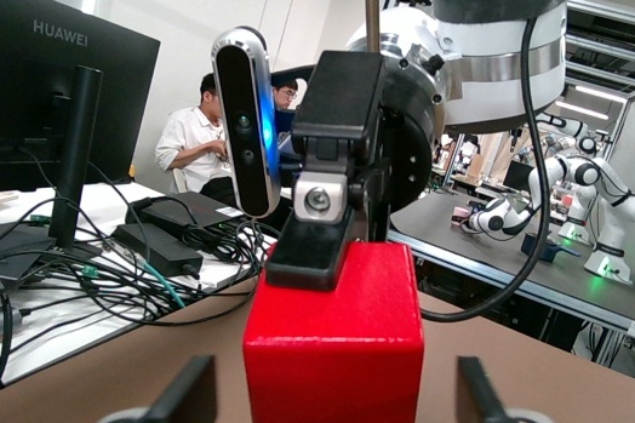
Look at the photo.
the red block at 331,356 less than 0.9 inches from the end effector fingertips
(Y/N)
Y
